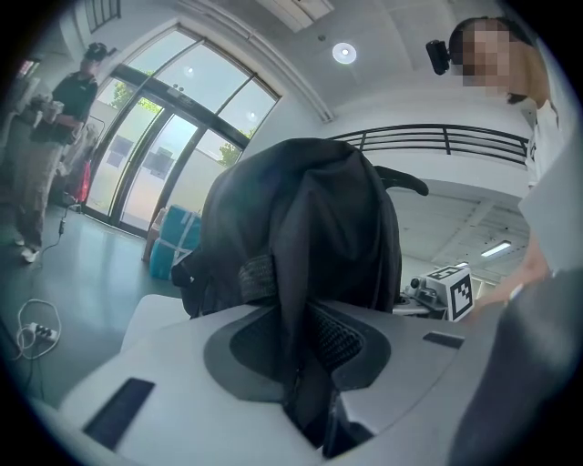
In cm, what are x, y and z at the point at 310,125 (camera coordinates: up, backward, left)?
(294.1, -319.3, -49.3)

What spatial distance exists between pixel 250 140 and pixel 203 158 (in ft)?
3.421

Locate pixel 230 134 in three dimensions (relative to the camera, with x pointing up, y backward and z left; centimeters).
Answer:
(200.0, -231.0, 126.7)

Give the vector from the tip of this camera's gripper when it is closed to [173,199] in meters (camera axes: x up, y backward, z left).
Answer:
(0.644, -1.905, 2.175)

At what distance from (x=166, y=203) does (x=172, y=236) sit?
4.181 ft

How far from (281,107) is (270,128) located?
28.61 inches

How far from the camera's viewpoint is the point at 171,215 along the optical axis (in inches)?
47.73

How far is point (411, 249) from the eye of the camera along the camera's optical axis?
406.6 cm

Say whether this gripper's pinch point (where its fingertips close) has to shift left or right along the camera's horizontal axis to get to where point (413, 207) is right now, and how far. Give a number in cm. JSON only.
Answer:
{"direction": "right", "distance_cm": 246.3}

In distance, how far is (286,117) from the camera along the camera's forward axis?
2794mm

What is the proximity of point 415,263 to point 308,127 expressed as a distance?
5.985 meters

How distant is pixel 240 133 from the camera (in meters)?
2.426

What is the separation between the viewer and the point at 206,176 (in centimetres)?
232.5

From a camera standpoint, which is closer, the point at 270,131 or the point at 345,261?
the point at 345,261

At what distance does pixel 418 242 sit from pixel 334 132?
4035mm

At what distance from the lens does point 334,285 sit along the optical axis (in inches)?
4.16

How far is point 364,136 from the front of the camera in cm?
222.8

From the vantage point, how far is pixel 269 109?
2662 millimetres

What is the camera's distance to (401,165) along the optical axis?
160.2 centimetres

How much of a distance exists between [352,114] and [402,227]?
330.5 cm

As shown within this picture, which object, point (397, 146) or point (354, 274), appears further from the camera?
point (397, 146)

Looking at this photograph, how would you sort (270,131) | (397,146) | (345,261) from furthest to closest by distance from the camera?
1. (270,131)
2. (397,146)
3. (345,261)

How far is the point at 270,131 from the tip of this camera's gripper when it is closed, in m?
3.519

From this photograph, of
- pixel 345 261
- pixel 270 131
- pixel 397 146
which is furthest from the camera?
pixel 270 131

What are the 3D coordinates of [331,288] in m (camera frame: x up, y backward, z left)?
(-0.047, -0.106, -0.032)
